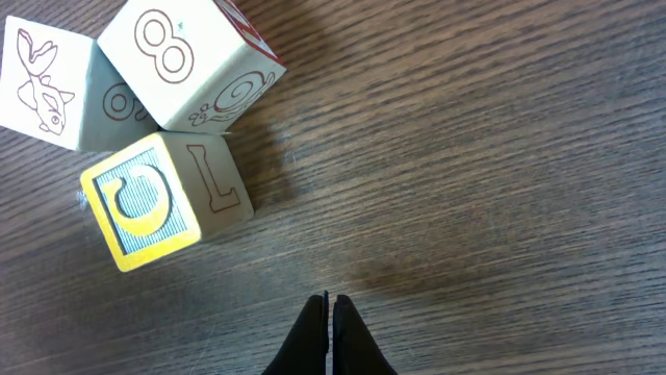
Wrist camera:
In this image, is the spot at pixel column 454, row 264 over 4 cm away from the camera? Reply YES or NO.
YES
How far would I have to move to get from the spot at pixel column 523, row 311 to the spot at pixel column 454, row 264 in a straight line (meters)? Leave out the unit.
0.024
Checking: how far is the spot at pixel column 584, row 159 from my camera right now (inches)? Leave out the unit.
3.5
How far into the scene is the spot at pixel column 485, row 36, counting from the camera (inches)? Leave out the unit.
3.6
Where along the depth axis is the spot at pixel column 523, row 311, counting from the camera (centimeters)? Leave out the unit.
9.7
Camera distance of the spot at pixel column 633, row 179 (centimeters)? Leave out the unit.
8.7
